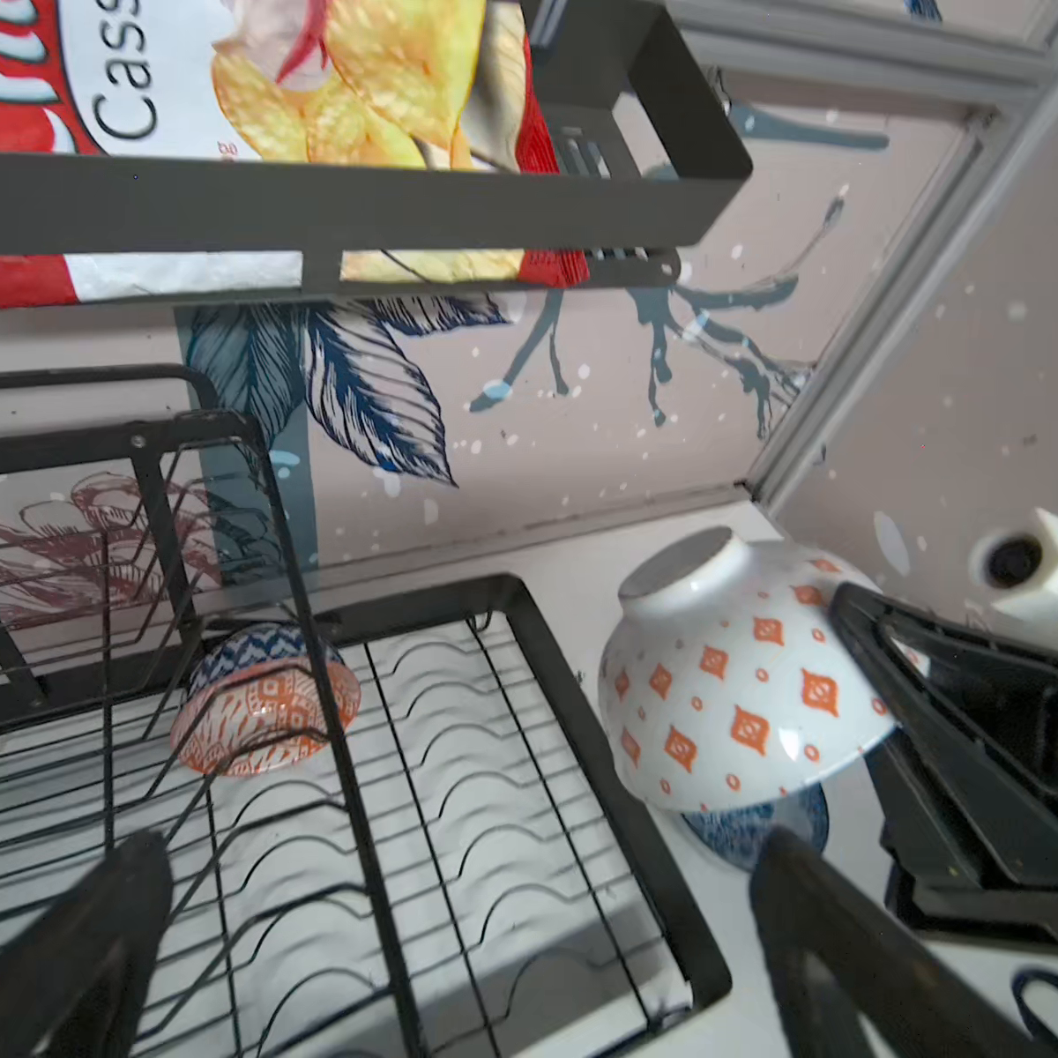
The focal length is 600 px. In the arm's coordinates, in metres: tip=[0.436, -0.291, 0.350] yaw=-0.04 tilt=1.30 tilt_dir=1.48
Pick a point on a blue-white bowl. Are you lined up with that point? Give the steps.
Blue-white bowl: at (733, 831)
Spot straight below the gripper: (395, 997)
Error right in the picture ≈ 0.263 m
Error up in the picture ≈ 0.138 m
Picture right, in the arm's axes = (cos(yaw), sin(yaw)) = (cos(-0.04), sin(-0.04)) = (0.999, -0.040)
Picture up, in the arm's axes = (-sin(yaw), cos(yaw)) = (0.040, 0.999)
Move = error right · picture right + error up · picture up = 0.263 · (0.999, -0.040) + 0.138 · (0.040, 0.999) = (0.268, 0.127) m
New position = tip + move = (0.436, -0.291) + (0.268, 0.127) = (0.704, -0.164) m
Length of the move = √(0.268² + 0.127²) = 0.297 m
Lined up (within 0.02 m)? 0.297 ≥ 0.02, so no
